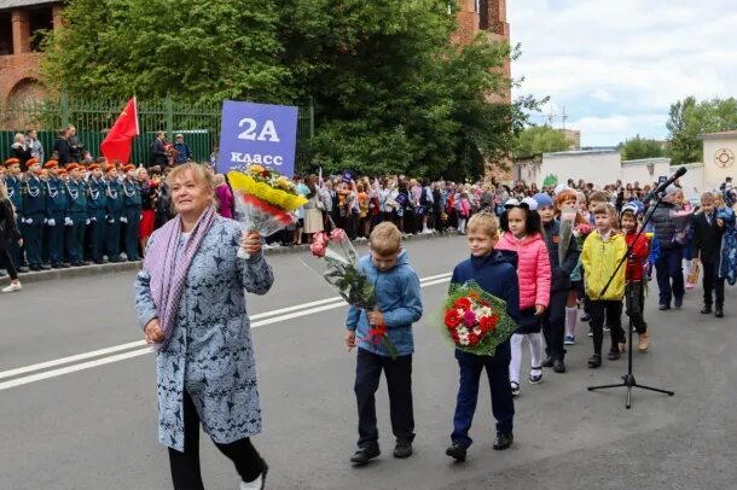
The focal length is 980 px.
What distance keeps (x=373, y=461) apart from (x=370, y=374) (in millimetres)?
547

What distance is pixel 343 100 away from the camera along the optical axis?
3277 cm

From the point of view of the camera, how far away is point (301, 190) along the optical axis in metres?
20.5

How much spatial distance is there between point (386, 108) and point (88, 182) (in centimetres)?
1655

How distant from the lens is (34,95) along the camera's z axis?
156 ft

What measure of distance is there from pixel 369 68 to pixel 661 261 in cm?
2118

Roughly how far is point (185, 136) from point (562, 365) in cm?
1732

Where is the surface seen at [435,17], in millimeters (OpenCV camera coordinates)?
(2293, -7798, 33724)

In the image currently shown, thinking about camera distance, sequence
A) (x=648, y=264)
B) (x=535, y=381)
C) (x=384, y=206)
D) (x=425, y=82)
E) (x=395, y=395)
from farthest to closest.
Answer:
(x=425, y=82), (x=384, y=206), (x=648, y=264), (x=535, y=381), (x=395, y=395)

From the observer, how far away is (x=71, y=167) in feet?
59.6

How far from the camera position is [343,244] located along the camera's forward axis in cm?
590

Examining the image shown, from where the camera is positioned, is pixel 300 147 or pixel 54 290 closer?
pixel 54 290

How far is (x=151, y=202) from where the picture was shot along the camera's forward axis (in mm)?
19825

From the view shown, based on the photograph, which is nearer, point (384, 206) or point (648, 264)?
point (648, 264)

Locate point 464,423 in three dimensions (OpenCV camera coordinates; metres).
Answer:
(0.61, 1.12, 6.22)

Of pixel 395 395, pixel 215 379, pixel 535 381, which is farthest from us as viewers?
pixel 535 381

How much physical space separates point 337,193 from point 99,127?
6.31 m

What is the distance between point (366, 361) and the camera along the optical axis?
629 centimetres

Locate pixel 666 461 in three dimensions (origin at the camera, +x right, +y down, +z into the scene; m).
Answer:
(1.88, 1.37, 6.26)

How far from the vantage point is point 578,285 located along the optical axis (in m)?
10.5

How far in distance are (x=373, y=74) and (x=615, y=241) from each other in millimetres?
24810

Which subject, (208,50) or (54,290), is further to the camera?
(208,50)

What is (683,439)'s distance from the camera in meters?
6.79
